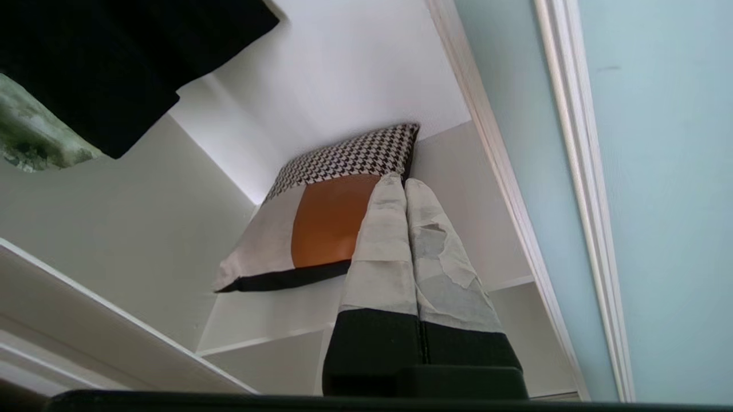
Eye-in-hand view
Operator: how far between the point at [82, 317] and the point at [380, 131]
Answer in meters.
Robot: About 0.565 m.
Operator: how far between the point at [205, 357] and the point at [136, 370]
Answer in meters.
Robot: About 0.124 m.
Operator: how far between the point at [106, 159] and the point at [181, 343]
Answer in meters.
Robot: About 0.332 m.
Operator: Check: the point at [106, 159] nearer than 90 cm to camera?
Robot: Yes
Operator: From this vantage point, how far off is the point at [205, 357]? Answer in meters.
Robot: Its depth is about 0.678 m.
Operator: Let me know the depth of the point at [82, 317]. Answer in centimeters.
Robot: The point at [82, 317] sits about 51.8 cm away.
